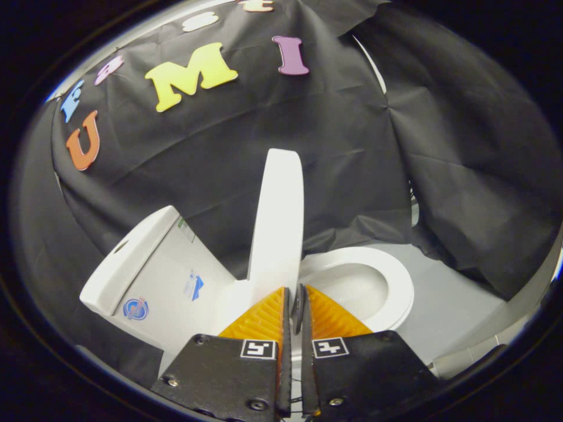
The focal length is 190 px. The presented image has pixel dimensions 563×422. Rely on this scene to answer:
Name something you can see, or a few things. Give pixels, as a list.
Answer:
- lid [278,223]

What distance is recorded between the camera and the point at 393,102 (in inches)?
23.39

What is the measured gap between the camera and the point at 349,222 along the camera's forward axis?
41.84 inches

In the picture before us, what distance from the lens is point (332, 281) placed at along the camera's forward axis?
481mm

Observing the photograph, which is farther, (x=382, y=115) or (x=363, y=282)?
(x=382, y=115)

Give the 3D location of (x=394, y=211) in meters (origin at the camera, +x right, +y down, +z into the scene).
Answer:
(0.674, 0.000, 0.982)

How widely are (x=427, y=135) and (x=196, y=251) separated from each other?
0.920 m

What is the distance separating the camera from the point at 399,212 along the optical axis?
0.977 meters

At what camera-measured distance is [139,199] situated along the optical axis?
77.1cm

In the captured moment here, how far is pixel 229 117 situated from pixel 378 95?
0.719 metres

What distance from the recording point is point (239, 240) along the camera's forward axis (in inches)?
40.36

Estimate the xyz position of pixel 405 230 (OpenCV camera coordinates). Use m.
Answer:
(0.777, 0.136, 0.998)

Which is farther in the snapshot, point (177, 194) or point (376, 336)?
point (177, 194)

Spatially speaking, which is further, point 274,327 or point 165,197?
point 165,197

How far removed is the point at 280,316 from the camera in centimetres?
9.8

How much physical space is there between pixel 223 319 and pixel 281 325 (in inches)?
15.26

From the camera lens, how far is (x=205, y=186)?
851mm

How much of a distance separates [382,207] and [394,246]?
0.991 feet
